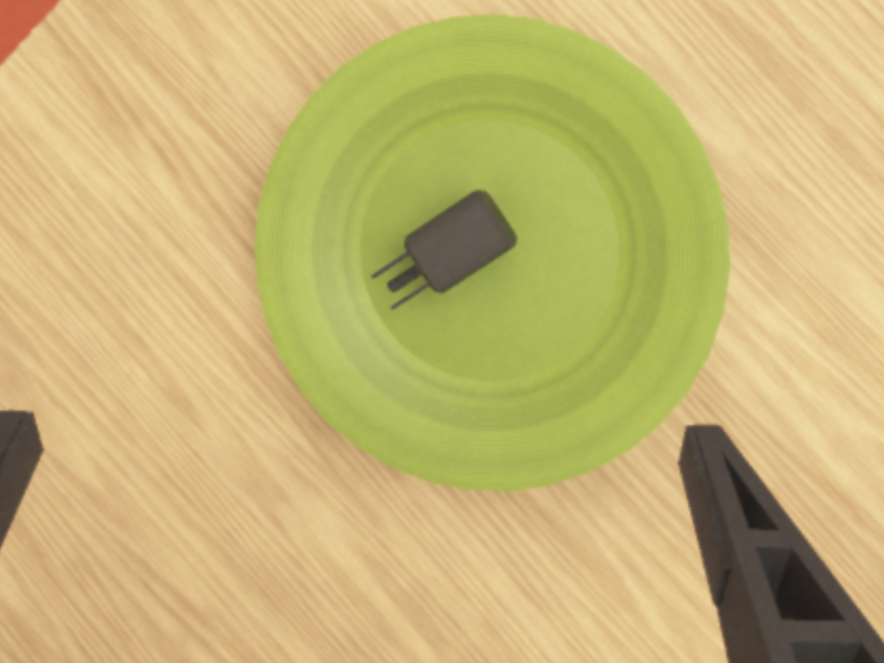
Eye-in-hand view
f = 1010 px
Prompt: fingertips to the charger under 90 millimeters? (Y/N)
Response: N

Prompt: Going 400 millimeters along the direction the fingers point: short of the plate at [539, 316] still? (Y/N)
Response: N

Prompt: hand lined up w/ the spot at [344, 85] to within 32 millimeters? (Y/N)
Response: N

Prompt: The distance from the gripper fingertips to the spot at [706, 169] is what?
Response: ~220 millimeters

